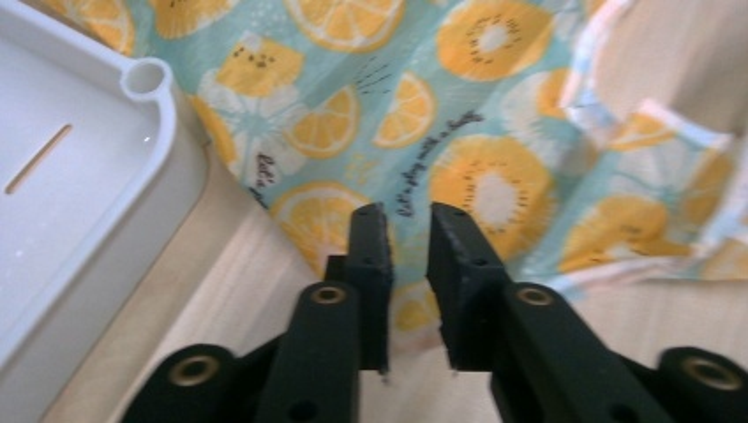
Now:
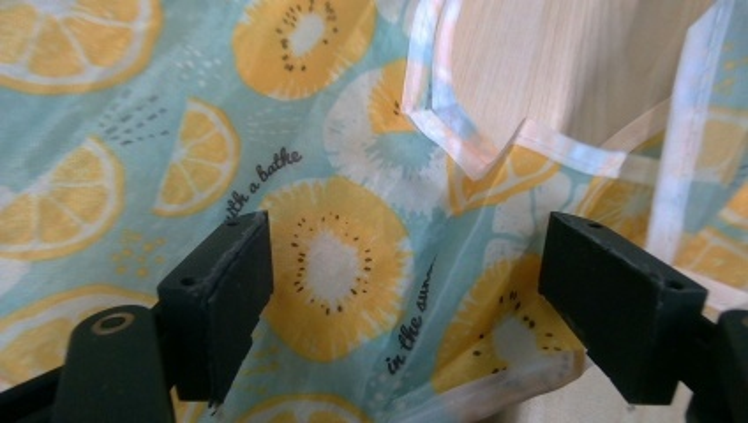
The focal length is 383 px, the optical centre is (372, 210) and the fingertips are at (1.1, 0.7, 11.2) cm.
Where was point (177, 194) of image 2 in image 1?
[389, 133]
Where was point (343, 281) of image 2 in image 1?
[504, 210]
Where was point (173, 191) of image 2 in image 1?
[387, 131]
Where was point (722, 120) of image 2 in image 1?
out of view
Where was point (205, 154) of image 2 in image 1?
[410, 110]
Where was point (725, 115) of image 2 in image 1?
out of view
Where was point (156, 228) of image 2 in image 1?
[373, 153]
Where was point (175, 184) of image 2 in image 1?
[389, 126]
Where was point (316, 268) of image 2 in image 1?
[483, 197]
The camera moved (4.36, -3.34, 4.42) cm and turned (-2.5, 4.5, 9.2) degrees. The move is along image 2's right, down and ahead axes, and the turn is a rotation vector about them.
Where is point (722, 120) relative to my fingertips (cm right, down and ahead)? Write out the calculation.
Same point in image 1: out of view, so can't triangulate
Depth by eye ≈ 12.2 cm
Right of the camera ≈ 11.3 cm
Down from the camera ≈ -2.9 cm
From the fingertips = (right, down, depth) − fingertips = (11.3, -2.9, 12.2) − (1.1, 0.7, 11.2) = (10.2, -3.6, 1.0) cm
If I closed now, would that point be between the fingertips? no
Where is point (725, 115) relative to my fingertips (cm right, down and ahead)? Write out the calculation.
Same point in image 1: out of view, so can't triangulate
Depth by eye ≈ 12.3 cm
Right of the camera ≈ 11.5 cm
Down from the camera ≈ -3.1 cm
From the fingertips = (right, down, depth) − fingertips = (11.5, -3.1, 12.3) − (1.1, 0.7, 11.2) = (10.4, -3.8, 1.1) cm
If I closed now, would that point be between the fingertips? no
